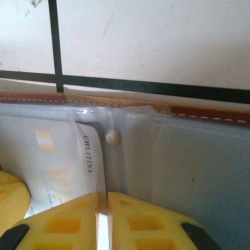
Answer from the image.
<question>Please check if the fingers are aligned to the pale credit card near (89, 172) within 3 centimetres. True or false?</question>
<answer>true</answer>
